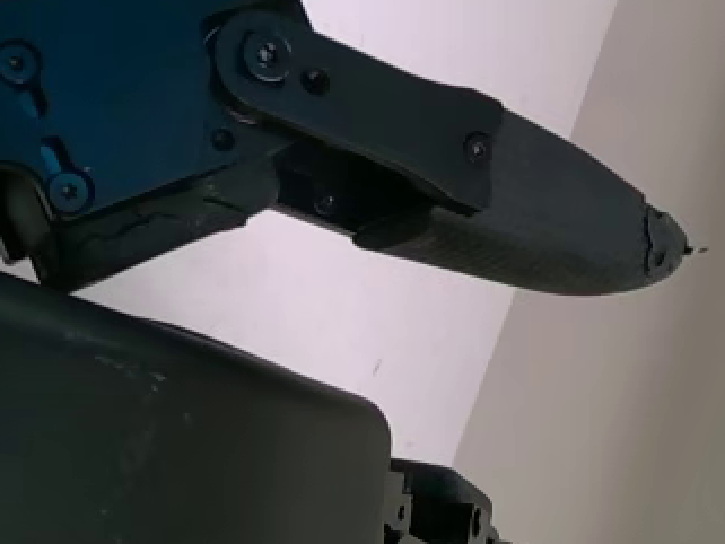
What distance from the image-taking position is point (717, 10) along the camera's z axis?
3.481 ft

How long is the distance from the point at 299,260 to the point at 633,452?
0.59 metres

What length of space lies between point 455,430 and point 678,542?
0.31m

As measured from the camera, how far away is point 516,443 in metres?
0.89

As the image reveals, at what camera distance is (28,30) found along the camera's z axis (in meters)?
0.08

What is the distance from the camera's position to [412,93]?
0.10 metres

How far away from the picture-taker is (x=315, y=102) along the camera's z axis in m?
0.09

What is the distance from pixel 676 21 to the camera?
1063 mm

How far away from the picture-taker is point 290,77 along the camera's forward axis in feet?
0.29

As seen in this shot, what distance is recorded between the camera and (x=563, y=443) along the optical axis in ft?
2.92

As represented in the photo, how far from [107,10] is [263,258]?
0.31 metres

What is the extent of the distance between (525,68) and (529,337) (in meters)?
0.34

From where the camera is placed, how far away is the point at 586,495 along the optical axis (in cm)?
88.2

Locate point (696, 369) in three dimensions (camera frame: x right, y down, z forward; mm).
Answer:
(335, 96, 917)

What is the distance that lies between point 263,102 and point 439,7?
414 mm

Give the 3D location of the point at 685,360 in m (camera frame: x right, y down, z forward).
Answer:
(0.325, 0.087, 0.918)

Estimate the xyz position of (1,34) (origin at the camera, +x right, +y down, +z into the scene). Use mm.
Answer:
(-32, -21, 75)

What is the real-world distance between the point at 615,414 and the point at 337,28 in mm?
628
